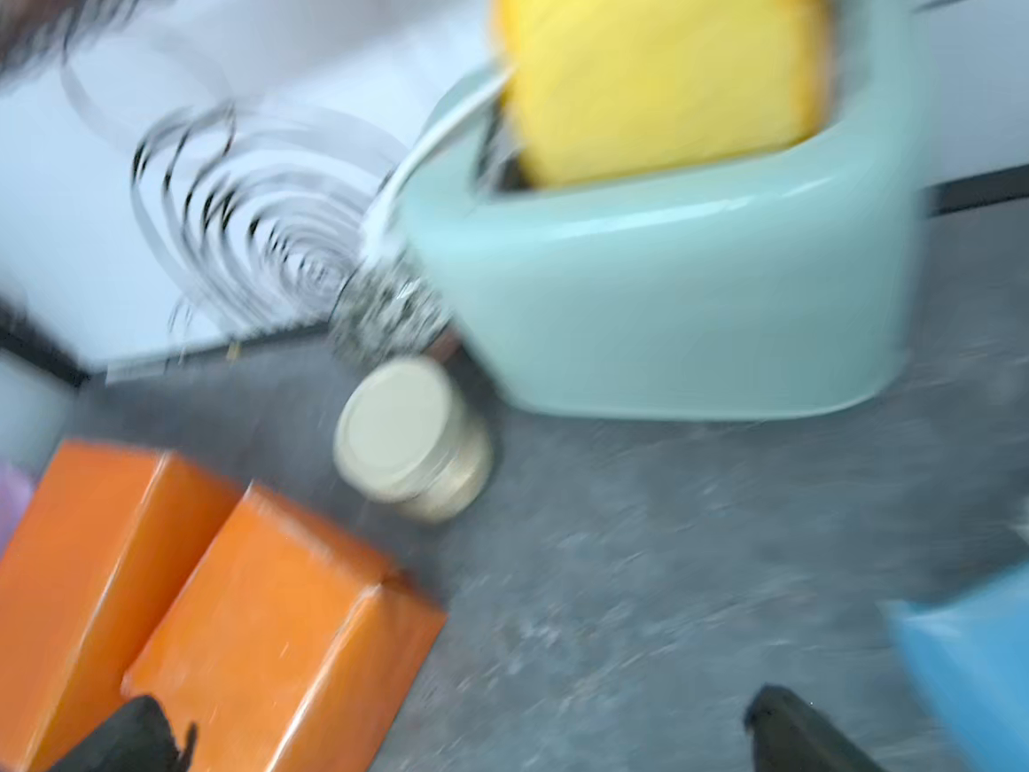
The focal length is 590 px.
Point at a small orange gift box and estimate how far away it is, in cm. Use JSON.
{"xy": [284, 654], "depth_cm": 31.1}
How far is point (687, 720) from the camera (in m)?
0.282
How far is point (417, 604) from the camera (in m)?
0.337
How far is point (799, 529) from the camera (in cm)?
29.7
